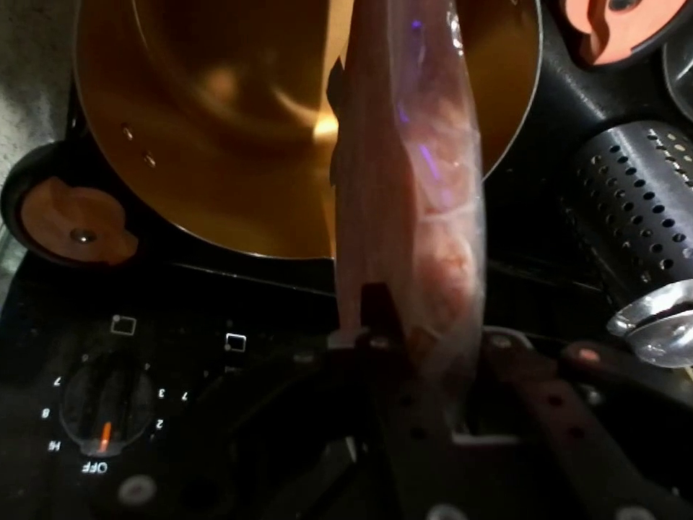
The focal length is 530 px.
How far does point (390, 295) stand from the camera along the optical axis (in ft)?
0.462

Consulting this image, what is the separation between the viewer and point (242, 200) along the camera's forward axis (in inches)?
14.37

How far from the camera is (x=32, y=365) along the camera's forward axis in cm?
28.9

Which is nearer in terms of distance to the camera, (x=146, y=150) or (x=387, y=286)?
(x=387, y=286)

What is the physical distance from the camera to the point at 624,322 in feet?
1.148

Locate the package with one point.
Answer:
[408, 166]

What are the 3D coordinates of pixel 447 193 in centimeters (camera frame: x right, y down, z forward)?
(2.4, -1.6, 12.9)

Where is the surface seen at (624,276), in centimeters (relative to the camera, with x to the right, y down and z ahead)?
(21.3, 1.3, 42.3)

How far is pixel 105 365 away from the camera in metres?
0.304

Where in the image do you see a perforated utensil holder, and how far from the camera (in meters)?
(668,209), 0.411 meters

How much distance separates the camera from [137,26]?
0.328m

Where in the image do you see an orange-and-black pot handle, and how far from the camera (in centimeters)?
(72, 221), 26.5 centimeters

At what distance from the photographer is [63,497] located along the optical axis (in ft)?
0.889

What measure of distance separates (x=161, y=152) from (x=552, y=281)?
449mm

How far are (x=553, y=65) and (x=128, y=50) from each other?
12.37 inches

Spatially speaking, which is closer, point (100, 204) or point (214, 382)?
point (100, 204)

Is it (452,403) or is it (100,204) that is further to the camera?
(100,204)

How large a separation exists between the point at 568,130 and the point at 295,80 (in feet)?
0.805

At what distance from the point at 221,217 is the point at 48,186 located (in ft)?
0.355

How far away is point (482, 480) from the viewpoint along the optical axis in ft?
0.273
